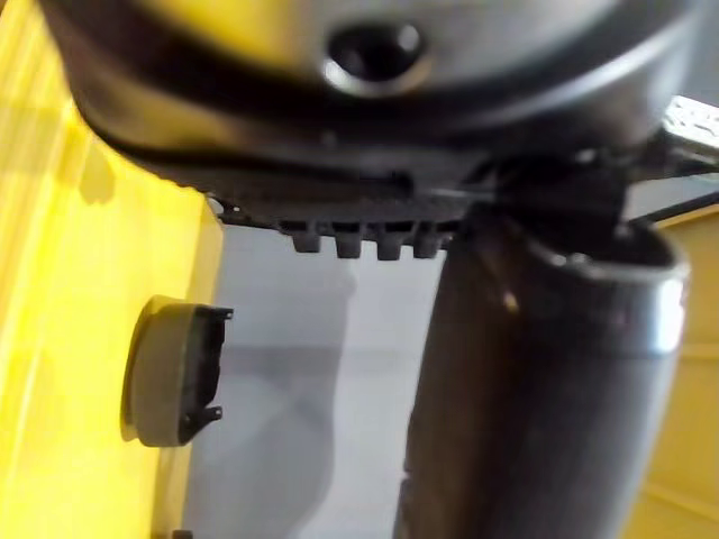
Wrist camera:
Q1. What depth would a depth sensor at the camera report for the housing seen at (170, 371)?
A: 34in B: 20in C: 7in D: 12in
A1. D

Q2. How much distance separates the camera from the surface at (89, 173)?
A: 5in B: 8in C: 14in D: 25in
A2. B

Q3. the depth at the surface at (314, 217)?
A: 3in B: 2in
A3. A

Q4. Camera distance of the surface at (79, 347)?
A: 5in B: 14in C: 8in D: 26in
A4. C

